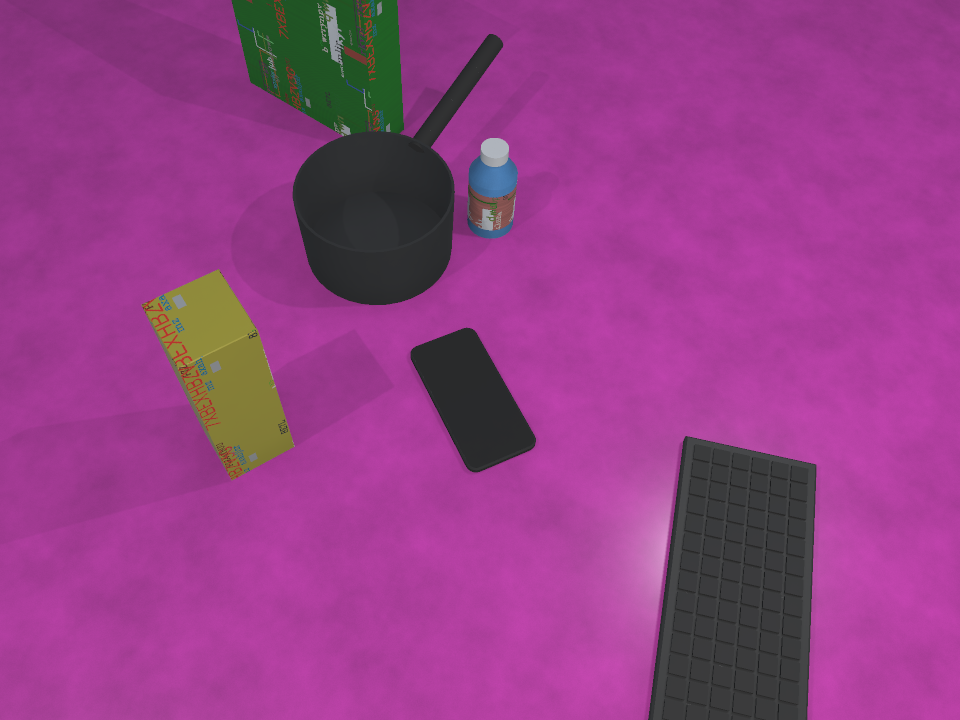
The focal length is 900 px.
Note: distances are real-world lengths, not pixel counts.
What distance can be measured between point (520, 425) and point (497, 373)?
0.064 metres

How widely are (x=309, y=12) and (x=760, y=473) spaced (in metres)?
0.680

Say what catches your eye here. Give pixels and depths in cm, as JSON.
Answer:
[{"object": "bottle", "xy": [492, 190], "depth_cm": 97.3}, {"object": "phone", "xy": [472, 400], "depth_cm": 91.9}]

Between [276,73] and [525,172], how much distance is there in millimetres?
331

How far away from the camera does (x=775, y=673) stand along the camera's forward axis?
77.7 centimetres

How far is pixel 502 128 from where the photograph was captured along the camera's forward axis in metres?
1.136

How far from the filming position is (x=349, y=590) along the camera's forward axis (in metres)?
0.820

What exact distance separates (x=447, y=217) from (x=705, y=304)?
0.997 ft

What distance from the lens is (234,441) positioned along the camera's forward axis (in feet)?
2.694

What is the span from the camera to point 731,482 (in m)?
0.871

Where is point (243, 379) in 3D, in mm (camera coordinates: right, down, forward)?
(-198, 16, 756)

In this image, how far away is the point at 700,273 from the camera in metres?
1.025

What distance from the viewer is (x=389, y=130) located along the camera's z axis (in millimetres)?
1100

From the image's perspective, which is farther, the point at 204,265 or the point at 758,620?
the point at 204,265

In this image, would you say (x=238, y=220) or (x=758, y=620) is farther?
(x=238, y=220)

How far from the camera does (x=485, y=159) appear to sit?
3.131 feet

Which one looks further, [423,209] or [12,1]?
[12,1]

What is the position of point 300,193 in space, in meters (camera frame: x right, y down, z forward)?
(-0.193, -0.179, 0.969)
